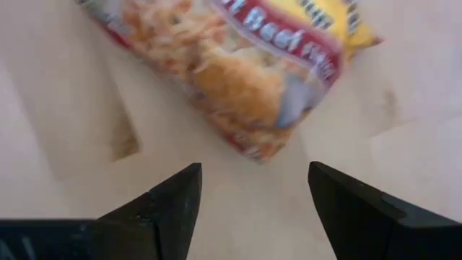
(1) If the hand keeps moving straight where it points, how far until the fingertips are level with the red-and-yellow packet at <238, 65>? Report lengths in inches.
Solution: 0.3 in
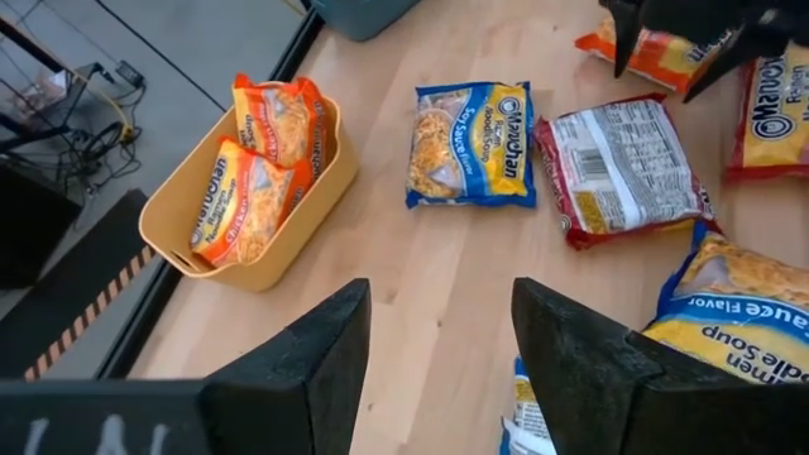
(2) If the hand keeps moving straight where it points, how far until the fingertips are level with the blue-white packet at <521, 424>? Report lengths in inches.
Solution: 3.8 in
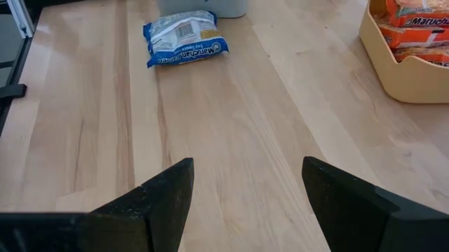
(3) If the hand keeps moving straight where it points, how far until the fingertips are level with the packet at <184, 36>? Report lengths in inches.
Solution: 11.6 in
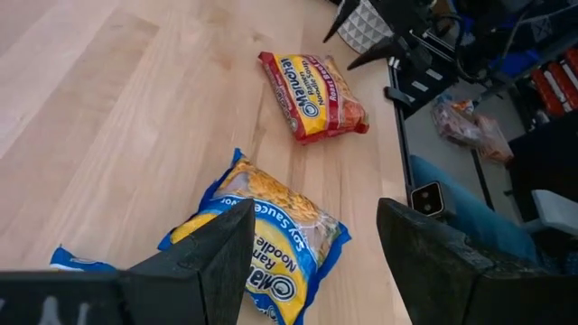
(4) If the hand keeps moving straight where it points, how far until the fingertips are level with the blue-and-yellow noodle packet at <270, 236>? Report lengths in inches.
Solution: 4.1 in
